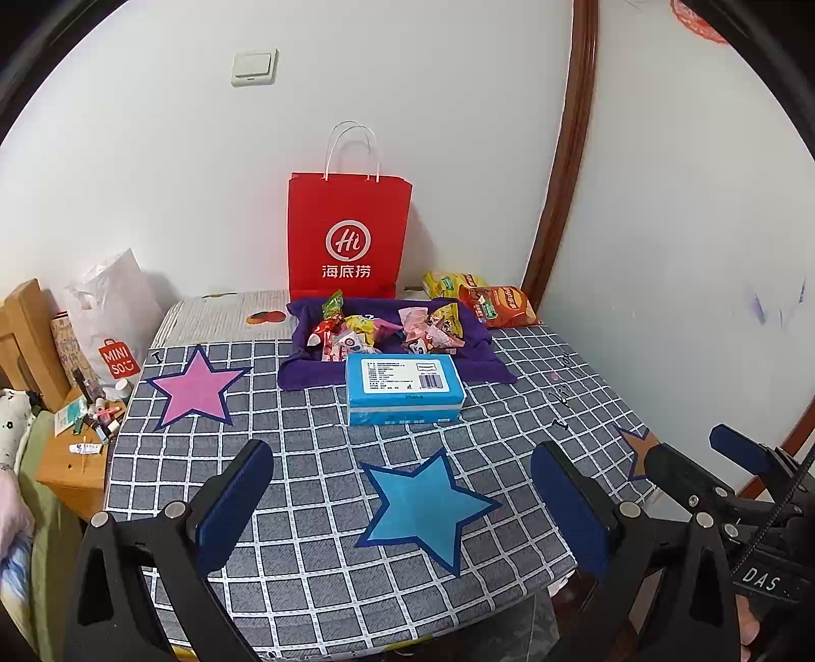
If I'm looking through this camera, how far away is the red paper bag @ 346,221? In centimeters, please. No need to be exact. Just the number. 53
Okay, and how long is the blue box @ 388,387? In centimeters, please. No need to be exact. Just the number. 16
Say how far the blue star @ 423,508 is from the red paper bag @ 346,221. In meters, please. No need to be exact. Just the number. 0.48
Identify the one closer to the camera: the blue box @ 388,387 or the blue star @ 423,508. blue star
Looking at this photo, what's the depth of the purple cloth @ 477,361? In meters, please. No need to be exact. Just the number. 0.54
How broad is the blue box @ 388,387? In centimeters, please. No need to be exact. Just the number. 10
